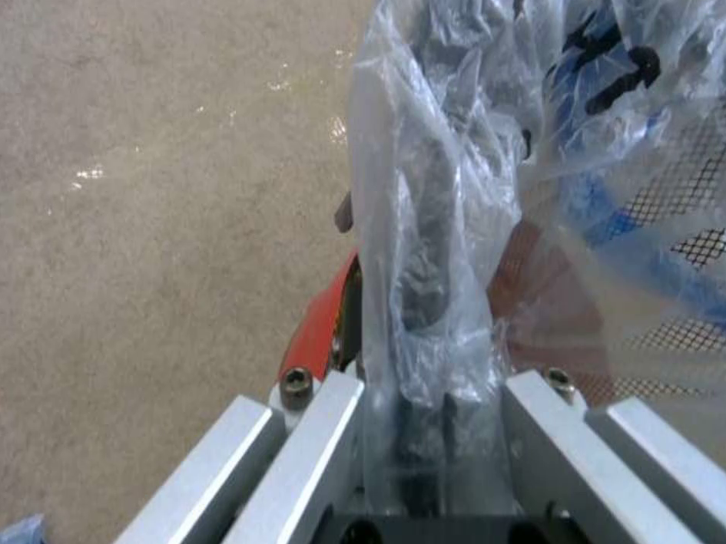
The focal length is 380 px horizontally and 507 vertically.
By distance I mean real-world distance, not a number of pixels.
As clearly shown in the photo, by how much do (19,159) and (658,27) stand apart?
0.576 meters

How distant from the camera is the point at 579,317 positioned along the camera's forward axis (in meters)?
0.207

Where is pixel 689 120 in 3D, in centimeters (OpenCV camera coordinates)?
(12.8, -4.4, 14.5)

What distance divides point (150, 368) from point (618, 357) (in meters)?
0.407

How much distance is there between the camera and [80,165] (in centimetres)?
44.7

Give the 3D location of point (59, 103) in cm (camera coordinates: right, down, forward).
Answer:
(-38.1, -15.8, 46.8)

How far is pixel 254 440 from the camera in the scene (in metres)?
0.077

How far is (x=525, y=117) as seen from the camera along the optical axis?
0.372 feet

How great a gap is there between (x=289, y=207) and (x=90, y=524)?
33.8 centimetres

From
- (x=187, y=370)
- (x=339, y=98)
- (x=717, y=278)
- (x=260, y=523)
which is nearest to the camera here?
(x=260, y=523)

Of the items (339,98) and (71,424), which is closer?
(71,424)

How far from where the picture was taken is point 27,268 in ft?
1.262

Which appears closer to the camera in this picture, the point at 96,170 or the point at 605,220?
the point at 605,220

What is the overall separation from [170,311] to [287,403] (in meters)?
0.382

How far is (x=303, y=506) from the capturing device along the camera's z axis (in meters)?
0.062

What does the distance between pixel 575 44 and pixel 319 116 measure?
0.518 metres

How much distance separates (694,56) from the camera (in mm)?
137

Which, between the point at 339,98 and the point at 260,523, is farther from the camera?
the point at 339,98

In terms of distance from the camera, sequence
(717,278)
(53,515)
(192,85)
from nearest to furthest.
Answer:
(717,278)
(53,515)
(192,85)

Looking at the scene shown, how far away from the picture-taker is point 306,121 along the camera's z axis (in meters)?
0.606

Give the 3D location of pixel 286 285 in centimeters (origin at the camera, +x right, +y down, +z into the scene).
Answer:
(-9.8, 1.3, 48.2)

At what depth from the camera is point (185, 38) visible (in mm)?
585

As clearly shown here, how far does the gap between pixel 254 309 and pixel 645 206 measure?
389 millimetres
